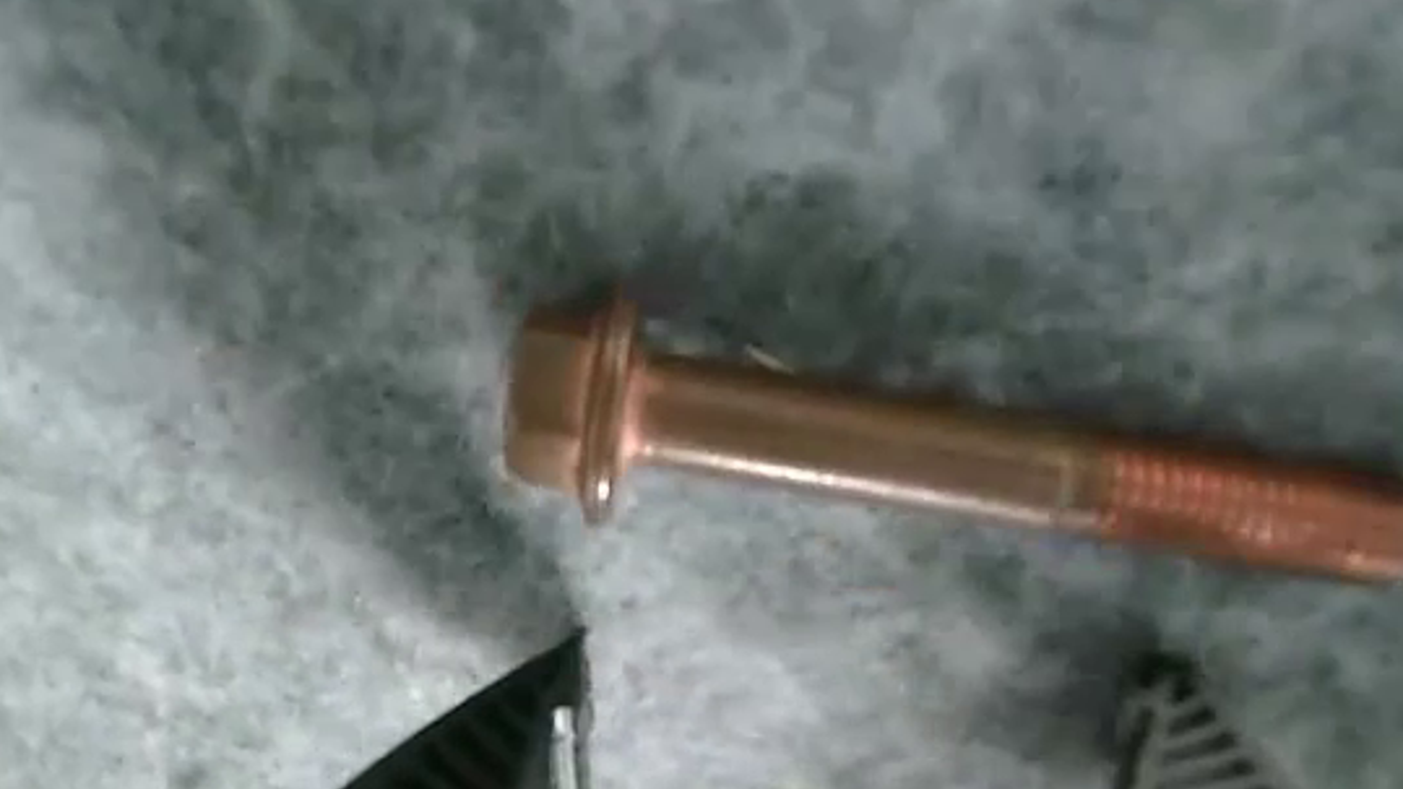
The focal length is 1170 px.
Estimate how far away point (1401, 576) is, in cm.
9.6
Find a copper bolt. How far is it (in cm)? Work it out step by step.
Location: (961, 464)
Opposite edges: (507, 397), (1350, 464)
Span in the image = √((1350 − 507)² + (464 − 397)²) = 846 px
Actual span ≈ 6.8 cm
Depth = focal length × actual span ÷ span in the image = 1170 × 6.8 ÷ 846 = 9.4 cm
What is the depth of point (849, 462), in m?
0.098
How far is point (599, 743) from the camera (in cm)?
12.9
